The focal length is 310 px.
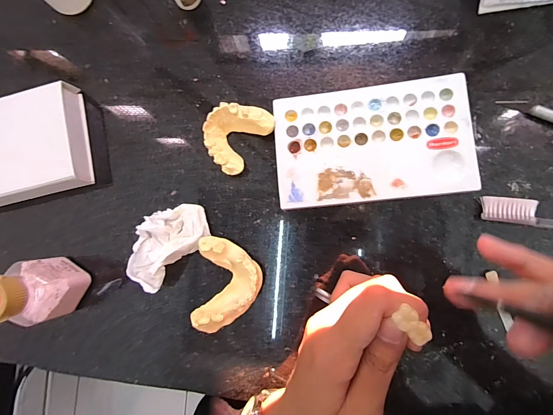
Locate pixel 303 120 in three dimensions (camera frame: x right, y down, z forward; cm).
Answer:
(2.2, -7.3, 25.7)

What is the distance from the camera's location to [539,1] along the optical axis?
24.3cm

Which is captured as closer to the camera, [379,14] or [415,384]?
[415,384]

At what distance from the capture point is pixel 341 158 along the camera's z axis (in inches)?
9.83

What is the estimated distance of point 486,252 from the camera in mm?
157

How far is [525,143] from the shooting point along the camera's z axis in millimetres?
242

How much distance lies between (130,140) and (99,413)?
4.092ft

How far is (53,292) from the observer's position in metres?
0.24

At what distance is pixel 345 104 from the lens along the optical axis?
0.25 meters

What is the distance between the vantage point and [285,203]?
0.828 ft

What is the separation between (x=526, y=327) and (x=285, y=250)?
6.64 inches

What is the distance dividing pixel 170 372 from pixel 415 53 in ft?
1.12

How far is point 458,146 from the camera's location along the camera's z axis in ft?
0.78

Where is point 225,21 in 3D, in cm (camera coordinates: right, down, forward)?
(-4.8, -17.2, 28.4)

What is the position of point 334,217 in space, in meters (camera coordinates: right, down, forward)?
(0.049, 0.008, 0.257)

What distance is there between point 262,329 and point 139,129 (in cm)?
21.1

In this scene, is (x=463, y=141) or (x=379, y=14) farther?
(x=379, y=14)

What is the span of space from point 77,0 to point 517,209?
1.403 feet

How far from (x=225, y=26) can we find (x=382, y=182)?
202 mm

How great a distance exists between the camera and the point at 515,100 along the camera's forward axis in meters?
0.24
